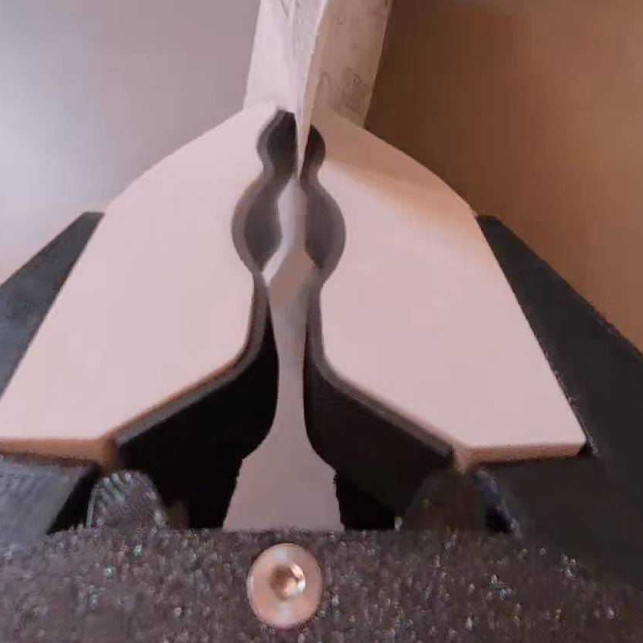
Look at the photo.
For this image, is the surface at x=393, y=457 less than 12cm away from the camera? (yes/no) yes
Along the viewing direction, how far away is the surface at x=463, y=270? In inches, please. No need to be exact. 3
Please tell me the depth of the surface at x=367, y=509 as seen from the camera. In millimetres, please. 197
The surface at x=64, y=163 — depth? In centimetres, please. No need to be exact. 23
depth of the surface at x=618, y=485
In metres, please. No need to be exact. 0.07
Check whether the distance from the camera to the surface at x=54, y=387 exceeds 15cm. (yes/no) no
